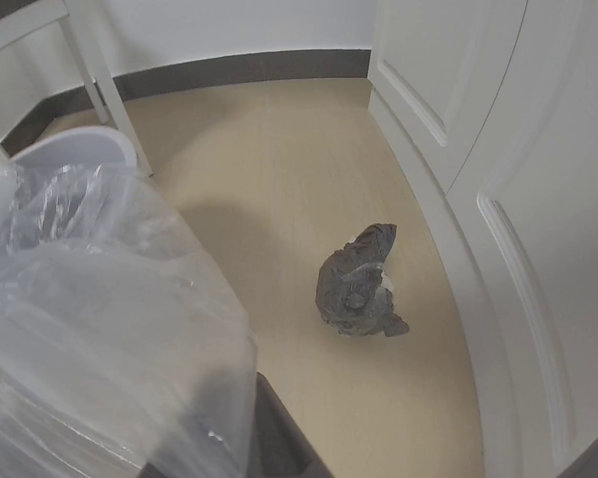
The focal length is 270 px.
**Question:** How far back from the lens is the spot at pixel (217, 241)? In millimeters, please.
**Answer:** 426

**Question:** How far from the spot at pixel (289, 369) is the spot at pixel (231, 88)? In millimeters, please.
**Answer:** 781

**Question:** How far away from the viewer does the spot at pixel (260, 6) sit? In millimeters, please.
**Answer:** 585

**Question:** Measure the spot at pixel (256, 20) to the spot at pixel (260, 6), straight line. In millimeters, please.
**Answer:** 40

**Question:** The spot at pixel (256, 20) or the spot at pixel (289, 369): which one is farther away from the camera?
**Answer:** spot at pixel (256, 20)

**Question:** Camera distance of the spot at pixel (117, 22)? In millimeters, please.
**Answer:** 515

